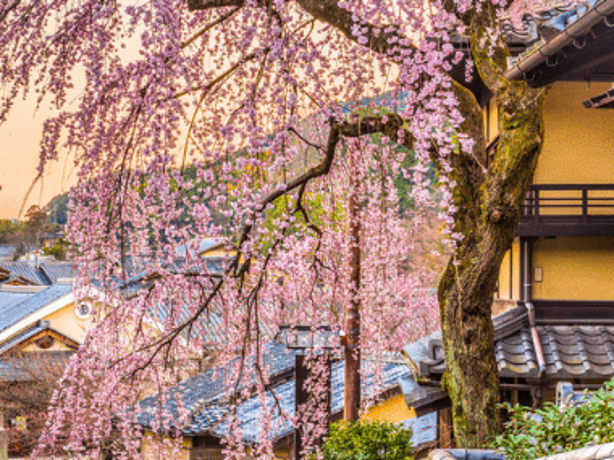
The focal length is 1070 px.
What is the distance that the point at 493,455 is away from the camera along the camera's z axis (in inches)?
367

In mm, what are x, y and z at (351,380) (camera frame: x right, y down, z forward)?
(707, 2418, 17105)

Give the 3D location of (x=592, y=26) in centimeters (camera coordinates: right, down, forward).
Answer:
(222, -158, 869)

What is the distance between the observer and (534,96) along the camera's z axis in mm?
10379

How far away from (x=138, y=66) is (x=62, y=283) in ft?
145

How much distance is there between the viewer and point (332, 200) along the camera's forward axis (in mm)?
13463

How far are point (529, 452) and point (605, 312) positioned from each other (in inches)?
295

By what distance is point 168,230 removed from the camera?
1053 centimetres

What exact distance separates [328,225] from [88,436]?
4250 millimetres

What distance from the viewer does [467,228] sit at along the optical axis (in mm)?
10440

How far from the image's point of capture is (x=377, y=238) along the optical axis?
1451cm

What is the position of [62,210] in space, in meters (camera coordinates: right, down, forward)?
(-2.62, -0.21, 11.30)

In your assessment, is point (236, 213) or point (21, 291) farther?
point (21, 291)

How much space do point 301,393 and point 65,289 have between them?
29269 millimetres

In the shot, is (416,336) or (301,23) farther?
(416,336)

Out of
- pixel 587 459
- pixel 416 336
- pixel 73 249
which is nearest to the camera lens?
pixel 587 459

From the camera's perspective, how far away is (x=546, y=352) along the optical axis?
14.5 m

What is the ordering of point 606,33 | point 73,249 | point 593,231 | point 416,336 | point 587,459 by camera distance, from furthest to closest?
point 416,336 > point 593,231 > point 73,249 > point 606,33 > point 587,459

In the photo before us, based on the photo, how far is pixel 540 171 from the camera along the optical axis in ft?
51.2

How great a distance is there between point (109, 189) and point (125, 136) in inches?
24.4

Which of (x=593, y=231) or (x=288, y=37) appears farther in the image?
(x=593, y=231)

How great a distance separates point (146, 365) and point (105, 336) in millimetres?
1171

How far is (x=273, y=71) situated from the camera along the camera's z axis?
32.8 ft
